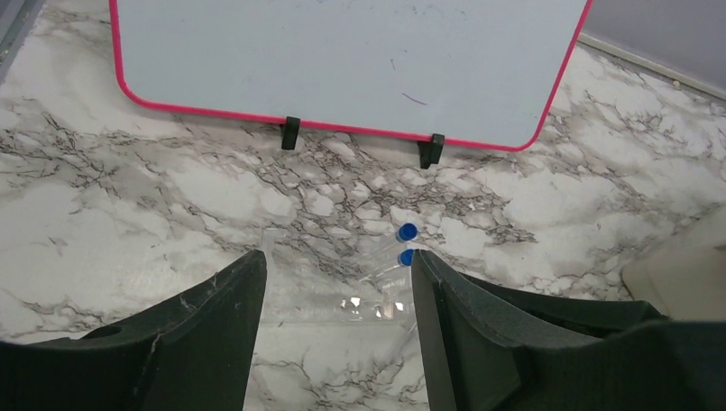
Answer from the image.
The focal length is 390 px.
Q1. Between the spot at pixel (173, 60) and the spot at pixel (261, 141), which is further from where the shot was taken?
A1. The spot at pixel (261, 141) is more distant.

Q2. Is it the case that the spot at pixel (643, 67) lies farther from the camera than the spot at pixel (66, 149)?
A2. Yes

Q3. Need depth of the spot at pixel (129, 287) from the camera.
A3. I'd estimate 31.3 cm.

Q4. how far the spot at pixel (83, 7) from the spot at pixel (66, 149)
A4. roughly 14.9 cm

Q5. Can you estimate how far the spot at pixel (173, 60) is from the spot at pixel (23, 111)?
A5. It's about 13.5 cm.

Q6. From where this photo was taken, how far away is the spot at pixel (83, 7)?
A6. Looks like 37.1 cm.

